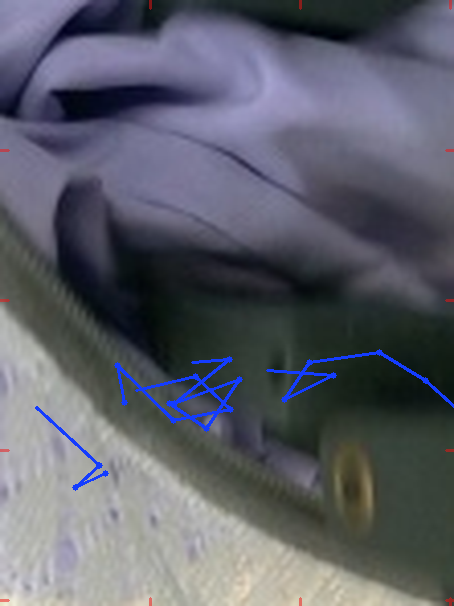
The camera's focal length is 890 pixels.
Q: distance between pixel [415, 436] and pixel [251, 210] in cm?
approx. 3.6 cm
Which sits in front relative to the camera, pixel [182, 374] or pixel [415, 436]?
pixel [415, 436]
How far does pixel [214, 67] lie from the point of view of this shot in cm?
approx. 9.3 cm
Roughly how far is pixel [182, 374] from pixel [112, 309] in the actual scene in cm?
approx. 1.1 cm
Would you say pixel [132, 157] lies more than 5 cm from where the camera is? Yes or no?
yes
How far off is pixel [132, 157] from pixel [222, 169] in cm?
approx. 1.0 cm
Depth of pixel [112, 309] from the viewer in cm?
approx. 9.9 cm
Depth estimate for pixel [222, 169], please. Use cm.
approx. 9.3 cm
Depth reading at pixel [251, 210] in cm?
approx. 9.3 cm
